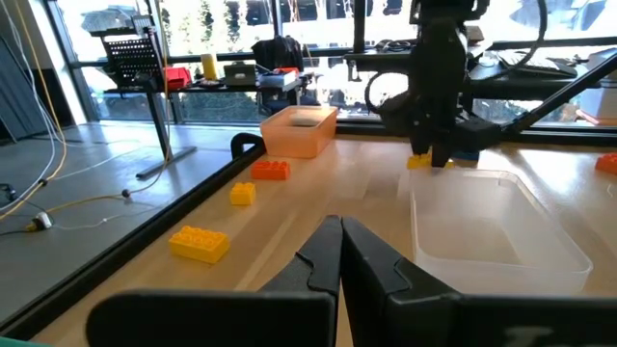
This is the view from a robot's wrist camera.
Planning a pinch grasp on the yellow block at pixel [198, 244]: how wide is it? No need to be exact. Tell me briefly. 4 cm or so.
What's the real length of the yellow block at pixel [198, 244], longest dimension? No need to be exact. Tell me briefly. 7 cm, roughly.
Quick one: the yellow block at pixel [198, 244] or the orange block at pixel [266, 170], which is farther out from the camera? Tell me briefly. That's the orange block.
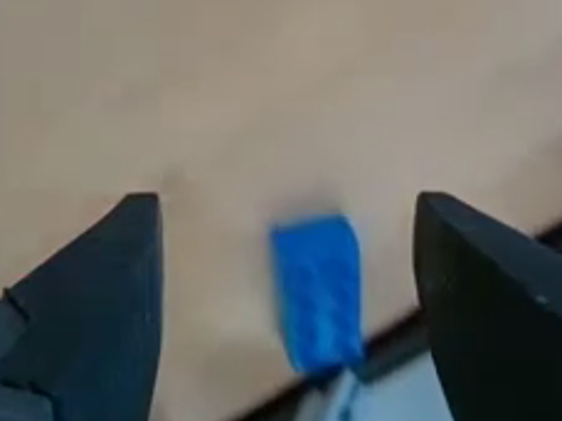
Planning a pinch grasp on the blue block at pixel [316, 281]: how wide is it? No need to be exact. Tell me briefly. 3 cm or so.
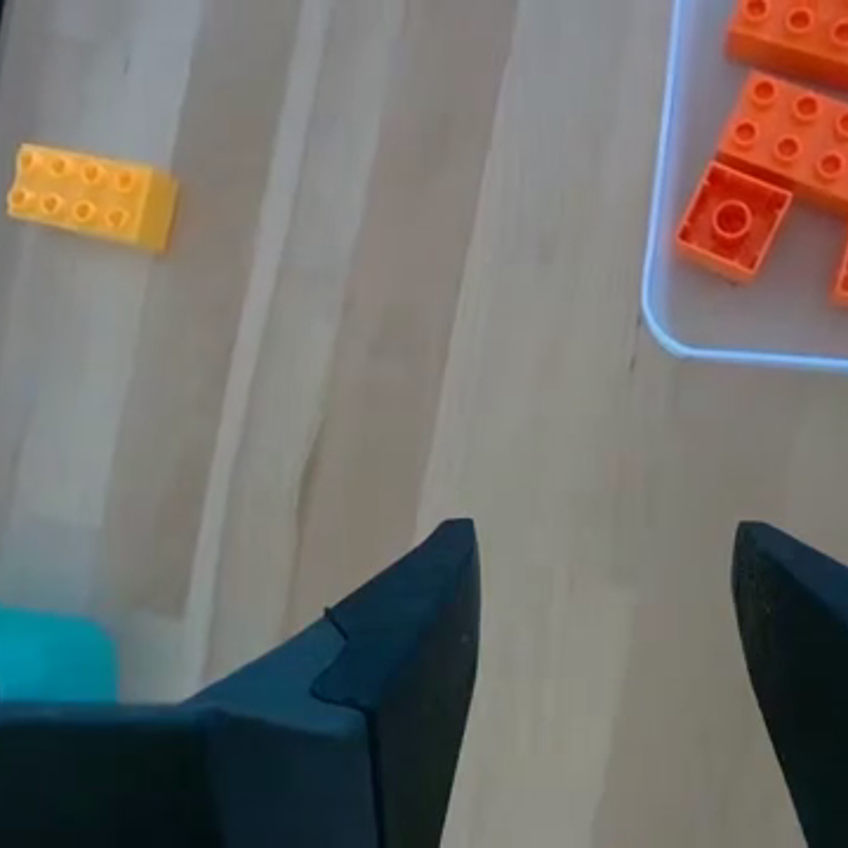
Planning a pinch grasp on the four-stud red-orange block at pixel [736, 210]: how wide is it? No need to be exact. Tell me briefly. 3 cm or so.
